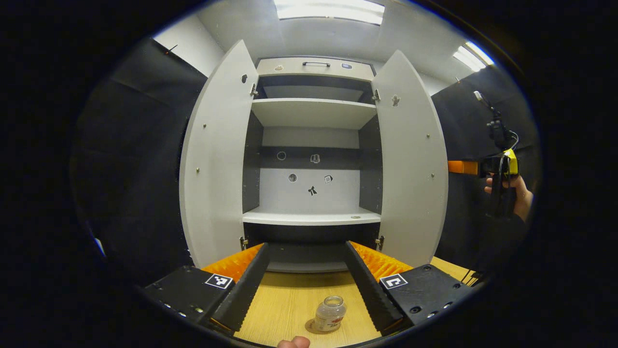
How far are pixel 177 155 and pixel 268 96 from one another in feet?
2.17

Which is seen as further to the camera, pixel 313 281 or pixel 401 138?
pixel 313 281

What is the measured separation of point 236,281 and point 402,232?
1.356 feet

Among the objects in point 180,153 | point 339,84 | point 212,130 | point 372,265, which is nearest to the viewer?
point 372,265

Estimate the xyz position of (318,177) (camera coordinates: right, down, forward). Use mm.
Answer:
(50, 3, 715)

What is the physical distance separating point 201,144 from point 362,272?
309 mm

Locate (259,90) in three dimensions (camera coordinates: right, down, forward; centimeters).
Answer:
(-19.8, -39.6, 51.5)

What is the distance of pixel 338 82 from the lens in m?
0.52

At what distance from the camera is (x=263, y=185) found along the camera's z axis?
70.8 centimetres

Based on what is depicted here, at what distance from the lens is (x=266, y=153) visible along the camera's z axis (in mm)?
707

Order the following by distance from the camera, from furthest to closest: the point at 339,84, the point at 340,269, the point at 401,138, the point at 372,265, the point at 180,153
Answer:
the point at 180,153 → the point at 339,84 → the point at 340,269 → the point at 401,138 → the point at 372,265

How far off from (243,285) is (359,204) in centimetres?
71.0

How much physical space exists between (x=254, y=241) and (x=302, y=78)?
2.497ft

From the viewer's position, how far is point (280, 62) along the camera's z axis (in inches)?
18.77

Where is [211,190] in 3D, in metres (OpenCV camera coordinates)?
(-0.194, 0.032, 0.265)

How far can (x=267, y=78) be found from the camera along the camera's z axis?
49.2 cm

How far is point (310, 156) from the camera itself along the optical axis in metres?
0.71

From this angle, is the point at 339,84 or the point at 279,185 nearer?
the point at 339,84

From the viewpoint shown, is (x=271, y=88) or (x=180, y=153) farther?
(x=180, y=153)

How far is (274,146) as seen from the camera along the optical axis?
2.324 ft

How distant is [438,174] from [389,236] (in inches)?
10.67

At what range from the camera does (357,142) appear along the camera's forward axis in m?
0.72

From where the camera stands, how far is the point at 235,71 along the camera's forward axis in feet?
0.95
